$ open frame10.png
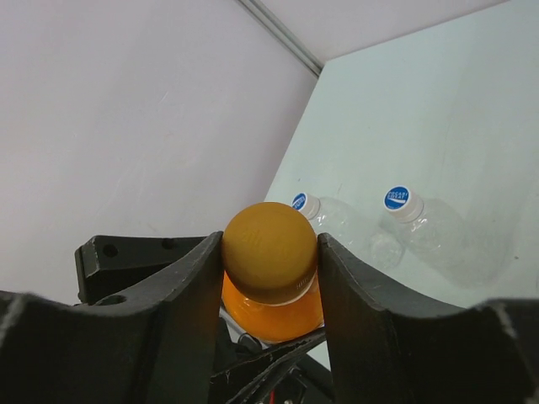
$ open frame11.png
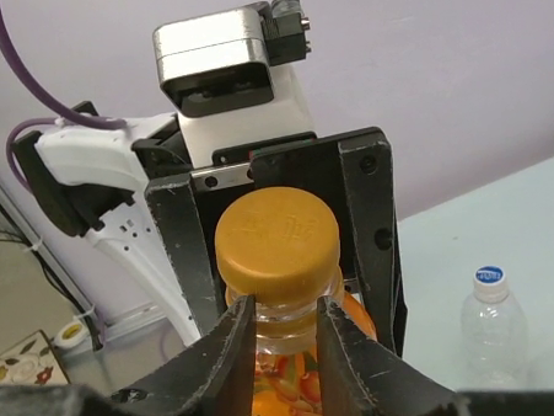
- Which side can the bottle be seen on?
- right
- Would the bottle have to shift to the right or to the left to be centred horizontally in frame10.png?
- left
